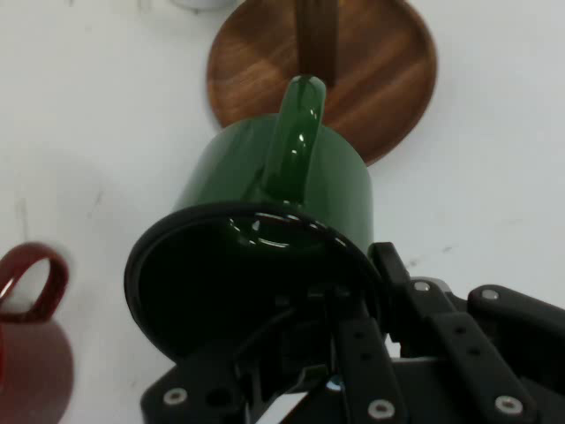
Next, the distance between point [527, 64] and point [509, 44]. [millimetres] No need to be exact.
Approximately 18 mm.
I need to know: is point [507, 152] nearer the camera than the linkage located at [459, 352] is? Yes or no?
No.
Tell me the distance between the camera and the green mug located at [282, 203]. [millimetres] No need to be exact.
Approximately 152 mm.
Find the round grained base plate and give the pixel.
[371, 62]
